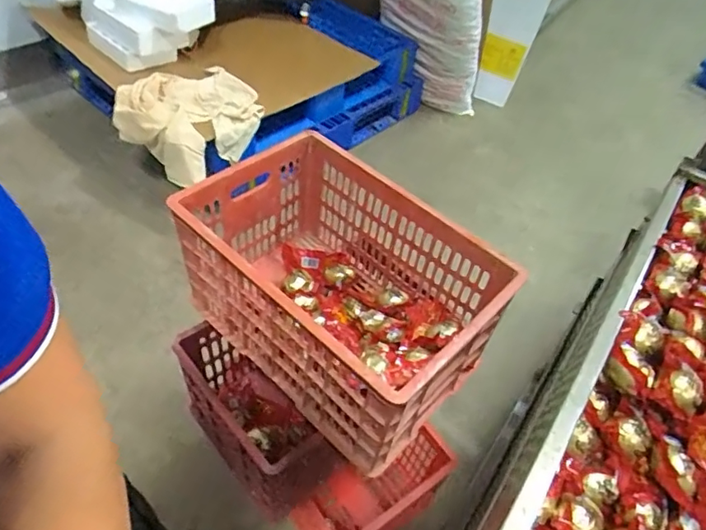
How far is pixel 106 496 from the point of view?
284mm

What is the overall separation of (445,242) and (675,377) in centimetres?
36.6

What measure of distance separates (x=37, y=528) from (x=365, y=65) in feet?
7.223

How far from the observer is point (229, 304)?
2.700 ft

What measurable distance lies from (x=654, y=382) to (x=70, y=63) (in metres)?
2.110

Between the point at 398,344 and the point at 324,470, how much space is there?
371 millimetres

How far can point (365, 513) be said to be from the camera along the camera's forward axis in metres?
1.157

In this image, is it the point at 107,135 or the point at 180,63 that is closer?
the point at 180,63

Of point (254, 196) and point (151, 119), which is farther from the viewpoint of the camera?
point (151, 119)

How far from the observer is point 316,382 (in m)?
0.748

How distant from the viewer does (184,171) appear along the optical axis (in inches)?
61.52

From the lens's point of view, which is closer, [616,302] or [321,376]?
[616,302]

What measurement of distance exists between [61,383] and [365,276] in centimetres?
76.3

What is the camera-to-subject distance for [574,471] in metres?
0.573

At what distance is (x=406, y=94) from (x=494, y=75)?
413mm

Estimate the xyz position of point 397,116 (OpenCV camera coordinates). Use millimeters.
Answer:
(207, -690, 2426)

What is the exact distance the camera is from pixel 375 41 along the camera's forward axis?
2.265 m

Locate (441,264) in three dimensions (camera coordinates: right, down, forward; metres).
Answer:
(0.144, -0.001, 0.851)

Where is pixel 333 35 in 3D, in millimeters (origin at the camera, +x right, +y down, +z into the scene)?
(-87, -1003, 2285)

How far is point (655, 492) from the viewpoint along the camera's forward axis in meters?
0.563

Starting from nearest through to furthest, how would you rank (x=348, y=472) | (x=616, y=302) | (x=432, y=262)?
1. (x=616, y=302)
2. (x=432, y=262)
3. (x=348, y=472)

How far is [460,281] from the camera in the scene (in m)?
0.845

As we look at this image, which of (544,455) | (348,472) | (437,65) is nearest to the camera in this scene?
(544,455)
